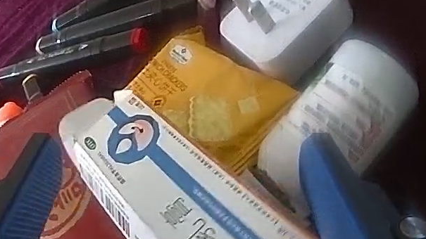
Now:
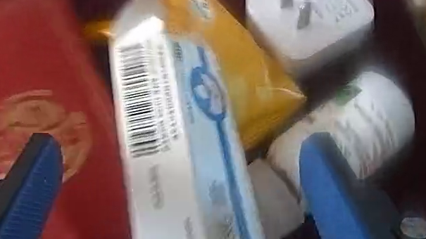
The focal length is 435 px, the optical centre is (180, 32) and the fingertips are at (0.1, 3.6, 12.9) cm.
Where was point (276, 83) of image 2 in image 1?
[260, 91]
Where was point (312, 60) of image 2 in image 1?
[285, 55]
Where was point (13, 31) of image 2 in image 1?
[40, 126]
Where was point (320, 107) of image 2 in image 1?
[300, 96]
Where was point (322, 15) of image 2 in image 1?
[288, 10]
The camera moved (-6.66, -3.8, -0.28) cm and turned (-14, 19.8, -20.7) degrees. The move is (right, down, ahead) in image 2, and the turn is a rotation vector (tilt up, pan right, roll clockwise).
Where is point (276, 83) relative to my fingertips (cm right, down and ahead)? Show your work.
Same point in image 1: (260, 91)
Lens distortion: small
Corrected for the turn = (260, 91) rotated by (14, -19.8, 20.7) degrees = (104, -17)
Disparity in x = 104 - 276 = -172 px
Pixels from centre = 104 - 180 = -76 px
Depth = (focal length * move right - pixels from centre * move ahead) / disparity = (435 * (-6.66) - (-76) * (-0.28)) / (-172) = (-2897.1 - 21.28) / (-172) = -2918.38 / (-172) = 17.0 cm
Right of the camera = (x - centre x) * depth / focal length = (276 - 180) * 17.0 / 435 = 3.8 cm
Down from the camera = (y - centre y) * depth / focal length = (83 - 32) * 17.0 / 435 = 2.0 cm
Offset = (right, down, depth) - fingertips = (3.8, 2.0, 17.0) - (0.1, 3.6, 12.9) = (3.7, -1.6, 4.1) cm
Between the fingers? no
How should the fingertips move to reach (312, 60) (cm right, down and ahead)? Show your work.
Same point in image 1: (285, 55)
Lens distortion: small
Corrected for the turn = (285, 55) rotated by (14, -19.8, 20.7) degrees = (140, -42)
Disparity in x = 140 - 312 = -172 px
Pixels from centre = 140 - 180 = -40 px
Depth = (focal length * move right - pixels from centre * move ahead) / disparity = (435 * (-6.66) - (-40) * (-0.28)) / (-172) = (-2897.1 - 11.2) / (-172) = -2908.3 / (-172) = 16.9 cm
Right of the camera ≈ 5.3 cm
Down from the camera ≈ 1.1 cm
Offset = (right, down, depth) - fingertips = (5.3, 1.1, 16.9) - (0.1, 3.6, 12.9) = (5.2, -2.5, 4.0) cm
Between the fingers? no
